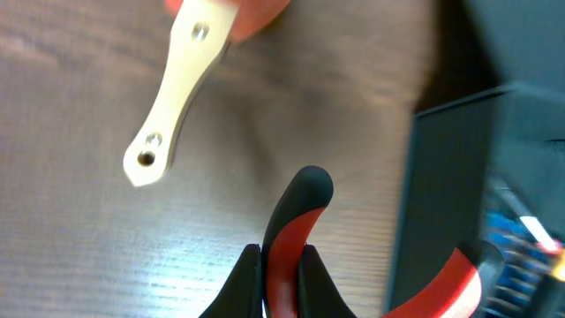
| d_depth(the spot at (82,98), the spot at (502,56)) (centimetres) | 3.4 |
| true distance the spot at (502,56) to the spot at (411,35) (centimetres) | 9.0 |
| the spot at (411,35) z-depth (centimetres) | 23.0 |
| the spot at (55,117) distance from lens (centimetres) | 18.3 |
| the spot at (62,221) depth (centimetres) | 18.2 |
| the spot at (354,251) depth from viewpoint (centimetres) | 21.4 |
| the spot at (146,226) range from camera (centimetres) | 19.0 |
